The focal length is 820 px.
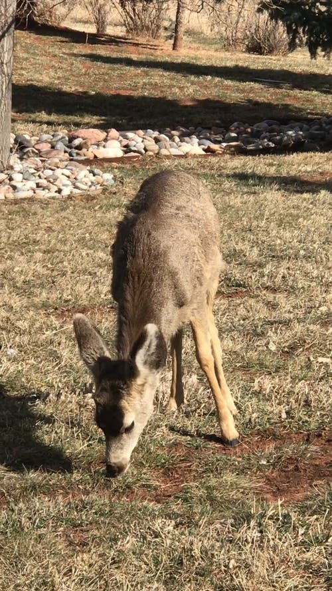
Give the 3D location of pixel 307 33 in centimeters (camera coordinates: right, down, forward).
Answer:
(346, -641, 2002)

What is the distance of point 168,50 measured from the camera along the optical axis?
36125 millimetres

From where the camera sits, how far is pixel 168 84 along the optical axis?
27.6 m

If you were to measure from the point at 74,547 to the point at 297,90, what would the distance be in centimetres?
2571

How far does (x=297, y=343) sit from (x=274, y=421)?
1.49m

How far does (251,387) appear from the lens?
650 cm

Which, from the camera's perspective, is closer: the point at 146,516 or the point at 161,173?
the point at 146,516

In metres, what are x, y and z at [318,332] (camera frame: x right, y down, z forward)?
(1.40, 0.34, 7.51)

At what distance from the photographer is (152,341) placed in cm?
459

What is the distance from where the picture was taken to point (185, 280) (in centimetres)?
566

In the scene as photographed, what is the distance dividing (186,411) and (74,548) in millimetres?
2009

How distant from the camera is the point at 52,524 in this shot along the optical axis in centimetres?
462

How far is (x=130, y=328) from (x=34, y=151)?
1279 cm

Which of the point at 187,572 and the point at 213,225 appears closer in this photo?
the point at 187,572

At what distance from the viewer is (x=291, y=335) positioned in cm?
748

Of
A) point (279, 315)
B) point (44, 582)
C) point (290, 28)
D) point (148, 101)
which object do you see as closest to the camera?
point (44, 582)

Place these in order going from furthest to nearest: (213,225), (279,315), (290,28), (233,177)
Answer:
(290,28), (233,177), (279,315), (213,225)

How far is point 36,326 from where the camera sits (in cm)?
779

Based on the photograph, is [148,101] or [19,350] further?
[148,101]

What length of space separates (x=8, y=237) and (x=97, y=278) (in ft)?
7.54

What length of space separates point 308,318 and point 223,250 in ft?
8.65

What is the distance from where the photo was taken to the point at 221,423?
576 cm

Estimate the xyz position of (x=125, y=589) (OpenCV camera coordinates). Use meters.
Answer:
(-0.20, 1.45, 4.04)
